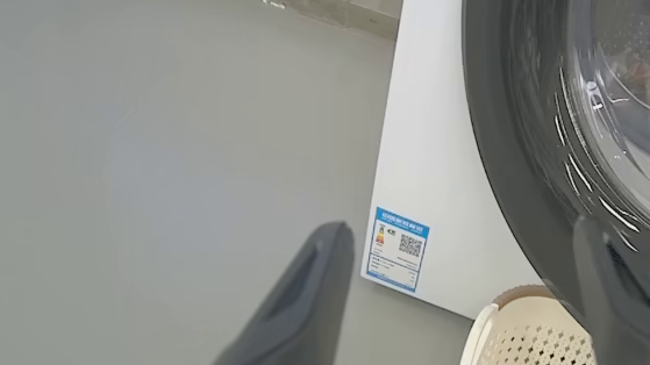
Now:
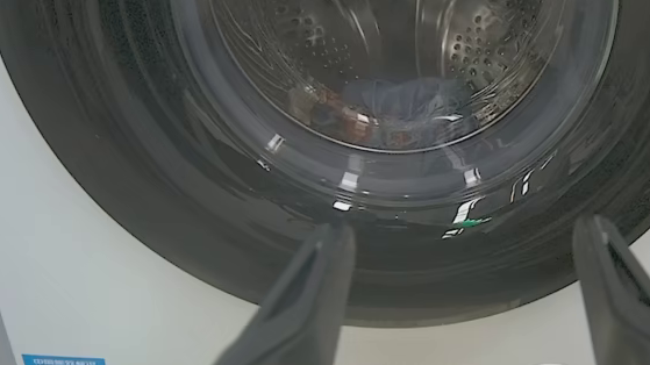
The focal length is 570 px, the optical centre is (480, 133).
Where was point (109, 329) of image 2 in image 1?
[441, 207]
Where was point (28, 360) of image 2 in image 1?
[379, 212]
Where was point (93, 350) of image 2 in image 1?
[426, 220]
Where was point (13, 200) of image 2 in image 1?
[417, 92]
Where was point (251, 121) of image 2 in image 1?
[600, 74]
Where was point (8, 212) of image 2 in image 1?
[411, 99]
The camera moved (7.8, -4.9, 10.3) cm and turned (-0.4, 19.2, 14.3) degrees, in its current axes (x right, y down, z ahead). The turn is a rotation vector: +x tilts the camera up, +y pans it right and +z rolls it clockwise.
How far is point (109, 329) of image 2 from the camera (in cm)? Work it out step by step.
Same point in image 1: (441, 207)
Lens distortion: too large to triangulate
Depth ≈ 42.6 cm
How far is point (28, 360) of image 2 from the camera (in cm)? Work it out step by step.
Same point in image 1: (379, 212)
Lens distortion: too large to triangulate
Depth ≈ 42.6 cm
